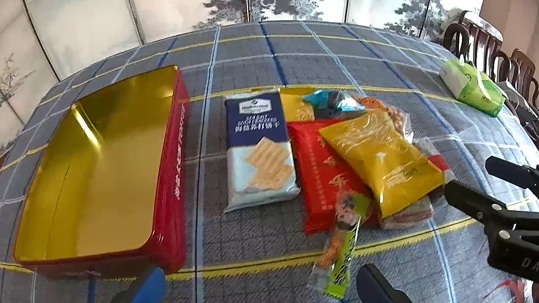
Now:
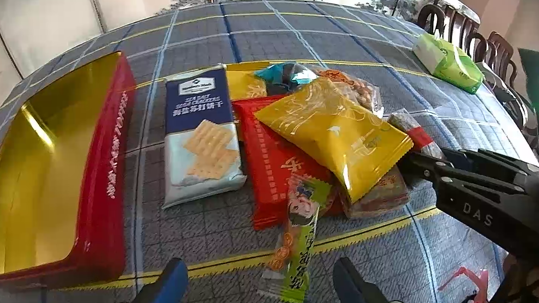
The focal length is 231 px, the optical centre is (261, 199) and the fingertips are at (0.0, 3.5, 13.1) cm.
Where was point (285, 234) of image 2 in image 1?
[332, 238]
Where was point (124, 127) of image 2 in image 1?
[184, 137]
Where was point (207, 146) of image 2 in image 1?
[266, 161]
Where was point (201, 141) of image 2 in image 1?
[261, 156]
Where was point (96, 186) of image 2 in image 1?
[168, 187]
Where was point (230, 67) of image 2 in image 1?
[282, 91]
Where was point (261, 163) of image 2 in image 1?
[312, 178]
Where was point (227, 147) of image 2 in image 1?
[284, 163]
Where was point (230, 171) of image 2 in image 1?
[287, 184]
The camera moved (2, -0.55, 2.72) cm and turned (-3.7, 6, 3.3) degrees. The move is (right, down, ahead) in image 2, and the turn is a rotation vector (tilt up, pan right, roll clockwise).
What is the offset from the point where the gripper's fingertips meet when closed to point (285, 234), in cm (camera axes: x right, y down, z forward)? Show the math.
Same point in image 1: (332, 238)
Lens distortion: too large to triangulate
Depth by eye ≈ 13.1 cm
Right of the camera = (x − centre x) × depth ÷ focal length = (285 − 261) × 13.1 ÷ 231 = 1.4 cm
Down from the camera = (y − centre y) × depth ÷ focal length = (234 − 199) × 13.1 ÷ 231 = 2.0 cm
From the fingertips = (right, down, depth) − fingertips = (1.4, 2.0, 13.1) − (0.0, 3.5, 13.1) = (1.4, -1.5, 0.0) cm
Between the fingers? maybe
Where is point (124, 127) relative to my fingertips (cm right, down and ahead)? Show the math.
Same point in image 1: (184, 137)
Lens distortion: too large to triangulate
Depth by eye ≈ 17.4 cm
Right of the camera ≈ -12.3 cm
Down from the camera ≈ -6.5 cm
From the fingertips = (right, down, depth) − fingertips = (-12.3, -6.5, 17.4) − (0.0, 3.5, 13.1) = (-12.3, -10.0, 4.3) cm
Between the fingers? no
